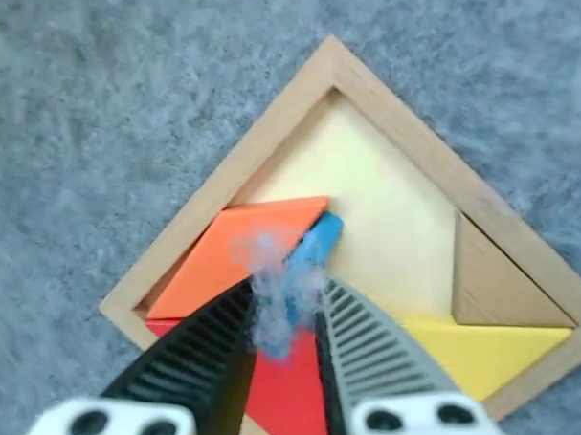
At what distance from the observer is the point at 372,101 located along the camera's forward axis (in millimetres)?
121

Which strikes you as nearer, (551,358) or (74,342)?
(551,358)

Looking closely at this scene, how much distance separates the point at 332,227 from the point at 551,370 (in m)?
0.080

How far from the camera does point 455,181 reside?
4.86 inches

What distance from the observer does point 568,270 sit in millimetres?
125

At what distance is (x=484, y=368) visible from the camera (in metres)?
0.134

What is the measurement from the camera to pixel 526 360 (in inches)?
5.19

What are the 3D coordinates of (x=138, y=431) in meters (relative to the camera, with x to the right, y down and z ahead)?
(-0.025, 0.035, 0.071)

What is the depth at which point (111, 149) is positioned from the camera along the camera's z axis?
14.5cm

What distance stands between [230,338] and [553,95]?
0.109 meters

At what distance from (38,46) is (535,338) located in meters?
0.180

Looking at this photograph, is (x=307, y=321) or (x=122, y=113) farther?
(x=122, y=113)

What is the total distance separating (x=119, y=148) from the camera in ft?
0.475

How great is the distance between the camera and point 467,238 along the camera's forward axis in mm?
126

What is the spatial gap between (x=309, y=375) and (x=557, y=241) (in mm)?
87

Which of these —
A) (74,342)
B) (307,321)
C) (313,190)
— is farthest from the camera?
(74,342)

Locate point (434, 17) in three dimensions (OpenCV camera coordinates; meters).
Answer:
(0.040, -0.055, 0.121)
